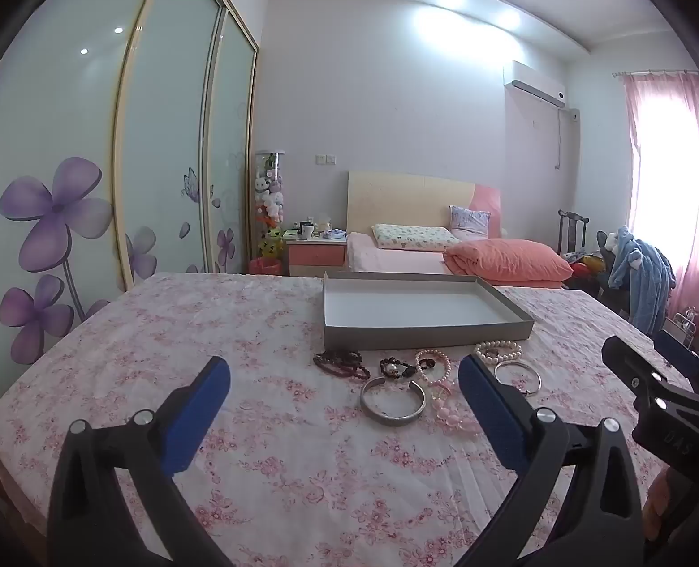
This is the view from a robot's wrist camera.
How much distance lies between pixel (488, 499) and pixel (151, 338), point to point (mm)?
439 millimetres.
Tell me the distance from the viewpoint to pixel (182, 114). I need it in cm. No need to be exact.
102 centimetres.
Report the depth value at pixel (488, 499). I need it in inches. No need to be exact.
6 inches.
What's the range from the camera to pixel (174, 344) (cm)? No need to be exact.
31 centimetres.
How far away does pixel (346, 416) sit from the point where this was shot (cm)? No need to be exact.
24 centimetres.
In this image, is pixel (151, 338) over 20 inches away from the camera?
No.
